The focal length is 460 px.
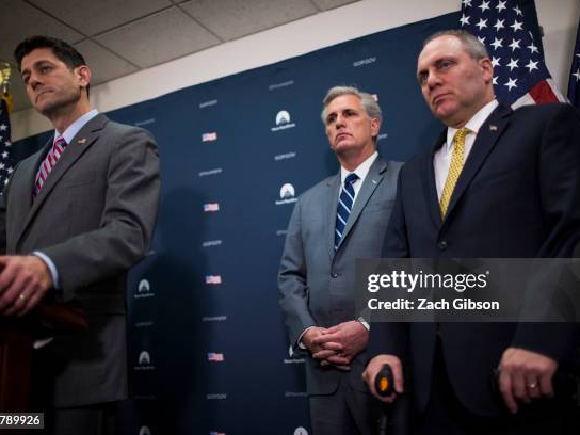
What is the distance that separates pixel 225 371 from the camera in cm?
287

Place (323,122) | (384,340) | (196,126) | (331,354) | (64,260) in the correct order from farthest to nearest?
(196,126) > (323,122) > (331,354) > (384,340) > (64,260)

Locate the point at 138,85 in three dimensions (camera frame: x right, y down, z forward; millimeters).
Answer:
(-1282, -1111, 3886)

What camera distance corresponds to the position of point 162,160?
3.52m

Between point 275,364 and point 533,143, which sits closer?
point 533,143

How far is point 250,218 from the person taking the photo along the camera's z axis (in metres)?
3.05

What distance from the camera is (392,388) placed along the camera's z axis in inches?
48.7

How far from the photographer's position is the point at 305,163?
2933 mm

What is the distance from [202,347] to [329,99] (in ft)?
5.75

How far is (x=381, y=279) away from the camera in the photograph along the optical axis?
1.45m

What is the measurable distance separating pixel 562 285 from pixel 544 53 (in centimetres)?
203

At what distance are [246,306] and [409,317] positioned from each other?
171 cm

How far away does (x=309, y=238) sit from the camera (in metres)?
2.15

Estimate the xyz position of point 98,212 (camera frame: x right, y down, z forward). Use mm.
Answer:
(-643, -16, 1548)

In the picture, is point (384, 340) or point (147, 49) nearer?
point (384, 340)

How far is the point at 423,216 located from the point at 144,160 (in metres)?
0.97

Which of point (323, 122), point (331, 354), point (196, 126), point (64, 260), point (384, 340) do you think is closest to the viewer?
point (64, 260)

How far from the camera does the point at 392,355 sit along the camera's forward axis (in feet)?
4.37

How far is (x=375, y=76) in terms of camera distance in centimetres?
283

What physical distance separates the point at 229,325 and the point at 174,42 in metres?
2.18

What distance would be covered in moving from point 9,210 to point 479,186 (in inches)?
65.3

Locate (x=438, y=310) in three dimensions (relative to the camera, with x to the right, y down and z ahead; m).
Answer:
(0.41, 0.26, 1.25)

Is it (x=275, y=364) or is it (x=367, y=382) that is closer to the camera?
(x=367, y=382)
